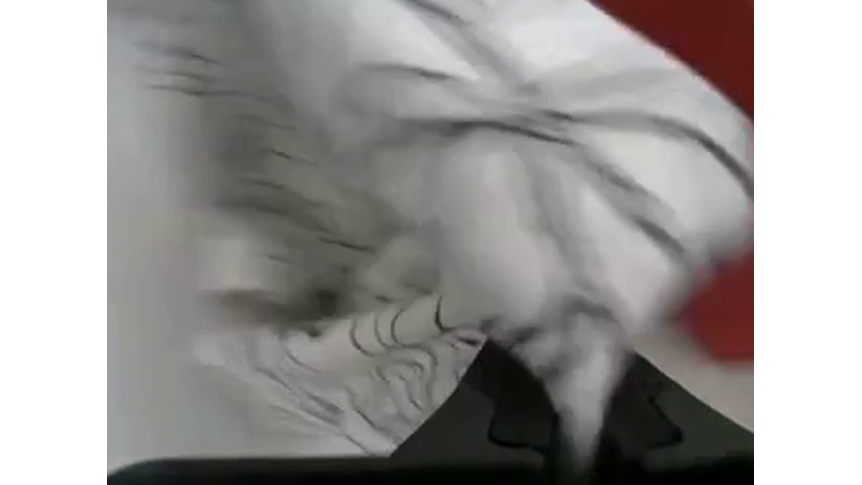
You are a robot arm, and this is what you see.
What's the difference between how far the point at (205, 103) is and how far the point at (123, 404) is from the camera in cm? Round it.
Approximately 6 centimetres.
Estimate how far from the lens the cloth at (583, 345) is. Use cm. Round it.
Approximately 8 centimetres.
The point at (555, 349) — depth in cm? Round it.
Approximately 8 centimetres.
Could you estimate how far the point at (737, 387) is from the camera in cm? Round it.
Approximately 46 centimetres.
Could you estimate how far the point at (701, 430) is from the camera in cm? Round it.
Approximately 6 centimetres.
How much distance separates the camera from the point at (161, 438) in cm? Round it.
Approximately 36 centimetres.
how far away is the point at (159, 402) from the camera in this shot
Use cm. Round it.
Approximately 36 centimetres.
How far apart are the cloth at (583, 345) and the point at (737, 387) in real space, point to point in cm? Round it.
Approximately 45 centimetres.
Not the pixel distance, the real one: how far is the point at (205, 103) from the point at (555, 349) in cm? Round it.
Approximately 39 centimetres.
